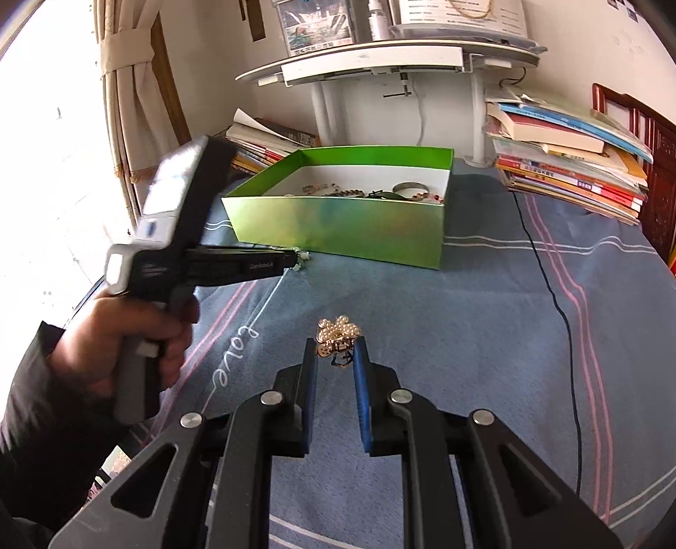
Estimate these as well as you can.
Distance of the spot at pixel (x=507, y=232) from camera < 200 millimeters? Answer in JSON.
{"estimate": false}
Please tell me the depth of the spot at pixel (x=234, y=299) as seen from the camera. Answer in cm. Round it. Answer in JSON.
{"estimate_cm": 28}
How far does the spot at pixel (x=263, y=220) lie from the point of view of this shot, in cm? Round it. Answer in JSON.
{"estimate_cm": 32}
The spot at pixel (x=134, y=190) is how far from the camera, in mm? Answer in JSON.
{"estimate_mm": 427}
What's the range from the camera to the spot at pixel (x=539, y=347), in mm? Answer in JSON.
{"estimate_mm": 167}
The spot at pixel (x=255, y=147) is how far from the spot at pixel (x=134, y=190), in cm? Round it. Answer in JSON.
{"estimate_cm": 29}
